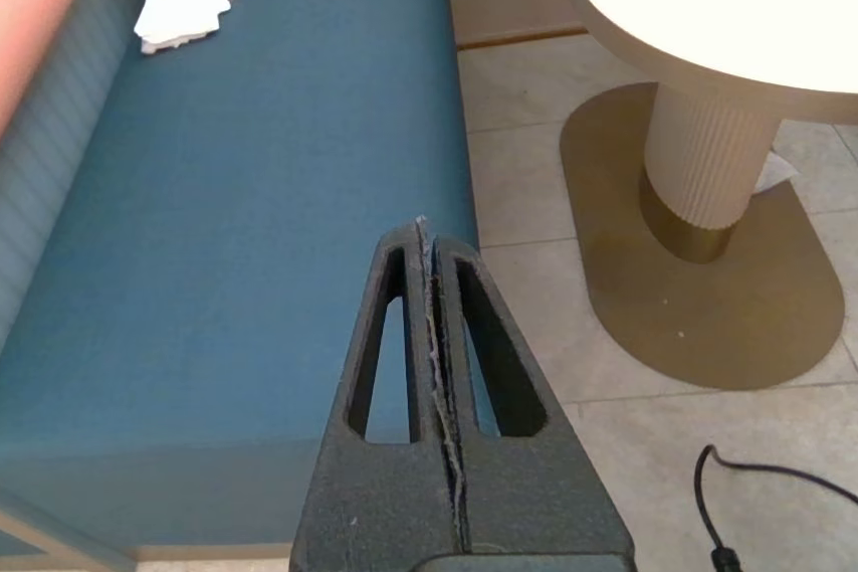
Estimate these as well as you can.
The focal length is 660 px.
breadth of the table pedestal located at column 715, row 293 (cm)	41.0
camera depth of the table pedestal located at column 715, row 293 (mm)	1079
